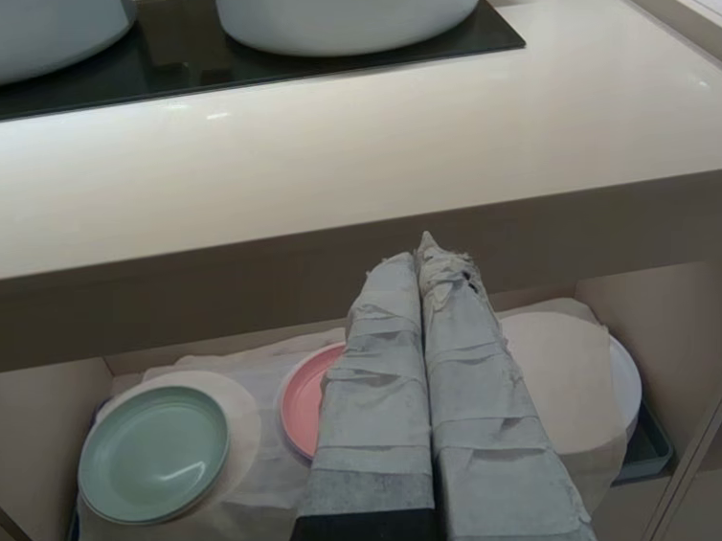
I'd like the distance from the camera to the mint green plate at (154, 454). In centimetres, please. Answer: 78.3 centimetres
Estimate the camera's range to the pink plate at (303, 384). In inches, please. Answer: 33.1 inches
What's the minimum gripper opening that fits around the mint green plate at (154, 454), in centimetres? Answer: 18.6 centimetres
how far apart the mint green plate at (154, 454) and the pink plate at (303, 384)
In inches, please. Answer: 8.2 inches
